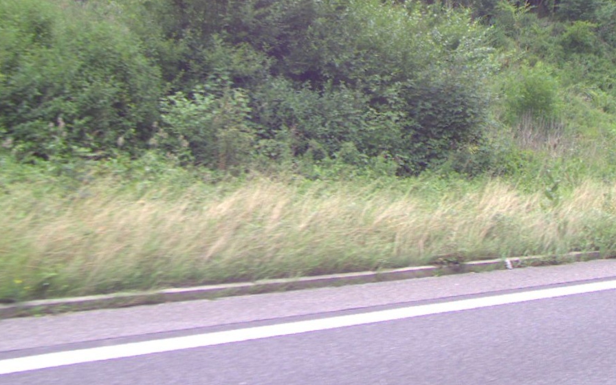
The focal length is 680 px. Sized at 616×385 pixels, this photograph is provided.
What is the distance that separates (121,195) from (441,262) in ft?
13.9

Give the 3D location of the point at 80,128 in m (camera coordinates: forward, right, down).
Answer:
(10.60, -3.64, -0.97)

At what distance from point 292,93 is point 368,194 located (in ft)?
11.9

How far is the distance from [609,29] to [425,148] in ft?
179

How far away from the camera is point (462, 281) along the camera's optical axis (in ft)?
26.1

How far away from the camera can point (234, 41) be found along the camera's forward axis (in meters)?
14.7

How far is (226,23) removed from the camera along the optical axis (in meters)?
14.6

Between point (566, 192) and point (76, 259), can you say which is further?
point (566, 192)

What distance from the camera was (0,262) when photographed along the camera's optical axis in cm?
611

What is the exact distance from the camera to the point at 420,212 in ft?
31.1

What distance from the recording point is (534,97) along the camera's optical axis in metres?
30.1

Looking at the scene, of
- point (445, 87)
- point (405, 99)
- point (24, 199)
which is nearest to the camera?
point (24, 199)

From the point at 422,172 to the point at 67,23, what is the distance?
7.21 m

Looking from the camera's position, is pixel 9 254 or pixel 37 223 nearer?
pixel 9 254

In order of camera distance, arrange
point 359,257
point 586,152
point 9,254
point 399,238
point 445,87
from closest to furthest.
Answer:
point 9,254, point 359,257, point 399,238, point 445,87, point 586,152

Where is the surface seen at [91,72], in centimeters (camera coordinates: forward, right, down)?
(1078, -353, -188)

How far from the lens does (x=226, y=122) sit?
11836 mm

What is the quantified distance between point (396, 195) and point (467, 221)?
5.46 feet

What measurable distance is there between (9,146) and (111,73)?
220cm

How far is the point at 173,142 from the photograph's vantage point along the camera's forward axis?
11691 millimetres

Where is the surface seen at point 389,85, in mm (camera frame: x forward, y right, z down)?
(14009, 1669, -2140)

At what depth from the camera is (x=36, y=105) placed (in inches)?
399

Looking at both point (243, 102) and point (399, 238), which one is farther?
point (243, 102)
